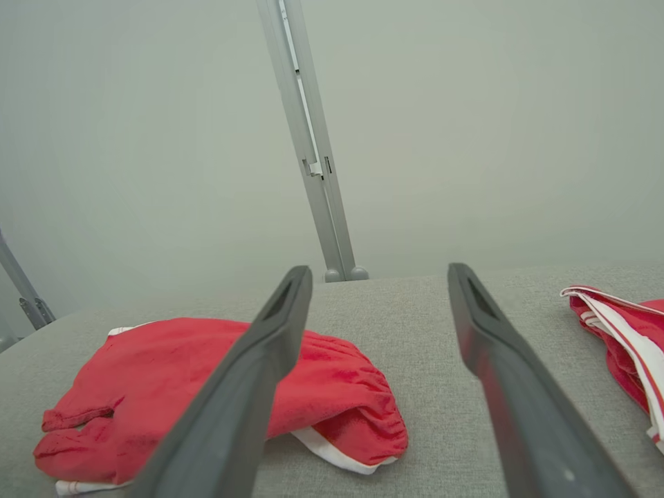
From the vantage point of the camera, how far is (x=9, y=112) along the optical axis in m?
0.888

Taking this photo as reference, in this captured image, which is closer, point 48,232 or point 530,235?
point 530,235

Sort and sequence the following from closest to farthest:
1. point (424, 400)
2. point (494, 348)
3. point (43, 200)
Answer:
point (494, 348) < point (424, 400) < point (43, 200)

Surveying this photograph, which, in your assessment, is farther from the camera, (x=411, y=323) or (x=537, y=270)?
(x=537, y=270)

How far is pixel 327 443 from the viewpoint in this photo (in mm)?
233

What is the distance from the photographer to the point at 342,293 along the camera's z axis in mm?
468

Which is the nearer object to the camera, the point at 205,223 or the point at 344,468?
the point at 344,468

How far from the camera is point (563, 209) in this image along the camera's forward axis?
2.080 ft

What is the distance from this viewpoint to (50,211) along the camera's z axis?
3.258ft

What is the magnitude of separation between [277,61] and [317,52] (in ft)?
0.276

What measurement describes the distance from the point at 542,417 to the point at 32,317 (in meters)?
1.513

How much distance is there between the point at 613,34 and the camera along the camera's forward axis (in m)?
0.502

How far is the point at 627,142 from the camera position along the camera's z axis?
557 mm

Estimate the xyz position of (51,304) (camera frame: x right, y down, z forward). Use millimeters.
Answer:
(-896, 179, 1162)

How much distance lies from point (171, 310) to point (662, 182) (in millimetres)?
881

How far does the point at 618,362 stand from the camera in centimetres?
23.6

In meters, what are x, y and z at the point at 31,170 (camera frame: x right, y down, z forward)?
(-0.787, -0.206, 0.947)

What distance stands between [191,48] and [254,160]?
24.7 cm

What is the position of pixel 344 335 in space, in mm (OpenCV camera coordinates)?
(15, 93, 366)

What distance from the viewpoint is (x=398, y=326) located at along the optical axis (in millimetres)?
361

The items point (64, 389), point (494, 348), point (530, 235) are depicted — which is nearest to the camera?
point (494, 348)

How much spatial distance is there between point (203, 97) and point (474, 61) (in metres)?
0.548

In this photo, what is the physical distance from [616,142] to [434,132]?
1.084 ft
